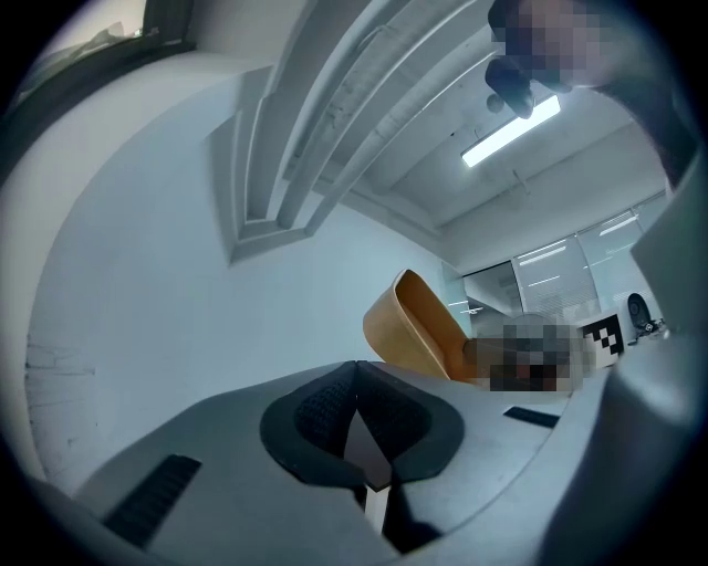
How far off is the container at x=426, y=333 from whoever took this picture? Tell me briefly. About 0.7 feet from the camera.
depth of the spot at pixel x=392, y=265
Answer in a sentence. The camera is 6.2 feet from the spot at pixel x=392, y=265.
Estimate the camera's range to the spot at pixel x=306, y=130. Tell me briefly. Roughly 5.4 feet from the viewpoint.
From where the camera is, is the spot at pixel x=420, y=261 the more distant one compared to the spot at pixel x=472, y=250? Write 1 for yes and 0 for no. 0
Given 2 feet, is the spot at pixel x=263, y=220 nearer the camera than that? Write 1 for yes and 0 for no. 0
How far away from the viewer does the spot at pixel x=502, y=209 sit? Tell me briefly. 7.9 feet.
At what distance from the camera does the spot at pixel x=490, y=167 appear? Tell me briefly. Approximately 6.3 feet.
